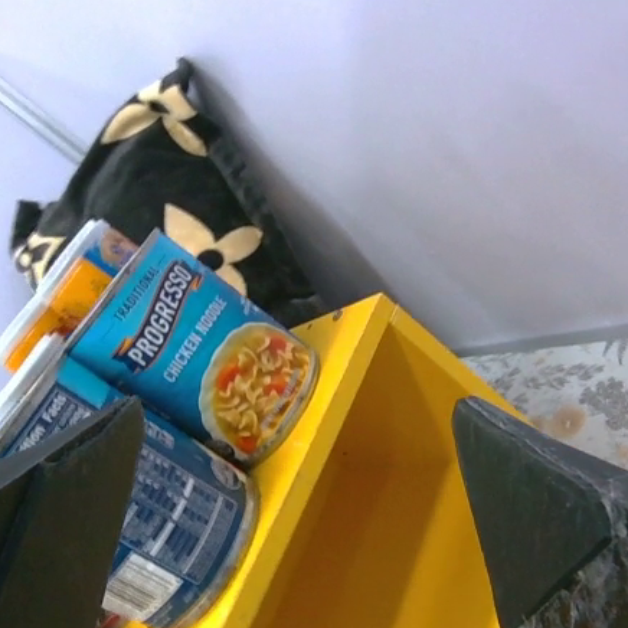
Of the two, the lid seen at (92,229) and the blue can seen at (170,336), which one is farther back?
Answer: The lid
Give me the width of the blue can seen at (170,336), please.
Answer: About 7.0 cm
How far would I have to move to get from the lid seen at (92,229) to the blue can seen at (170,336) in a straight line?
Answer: About 12.7 cm
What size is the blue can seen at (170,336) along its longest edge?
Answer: About 11.1 cm
